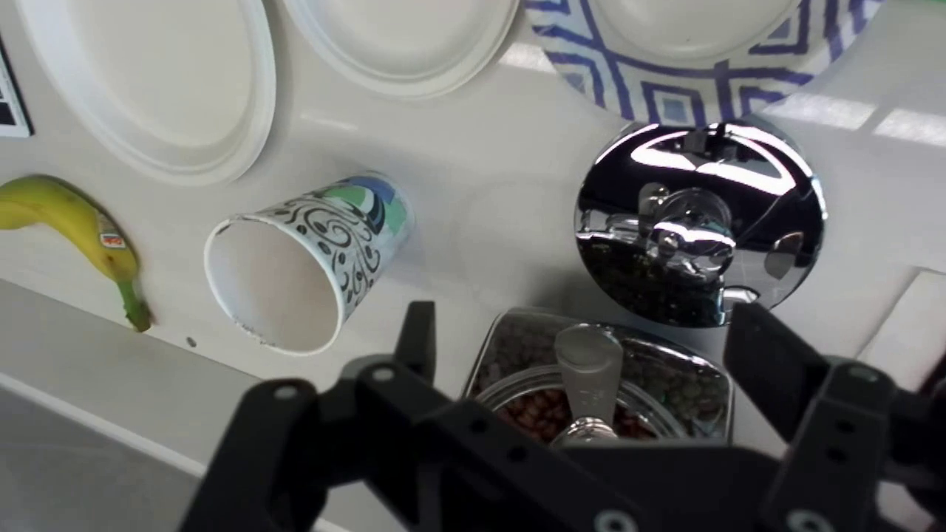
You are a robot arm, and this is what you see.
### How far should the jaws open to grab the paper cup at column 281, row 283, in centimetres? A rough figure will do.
7 cm

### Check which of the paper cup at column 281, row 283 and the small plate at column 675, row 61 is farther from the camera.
The paper cup

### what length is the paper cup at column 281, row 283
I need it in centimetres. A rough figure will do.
11 cm

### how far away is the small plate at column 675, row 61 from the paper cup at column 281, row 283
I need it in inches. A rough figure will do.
10 in

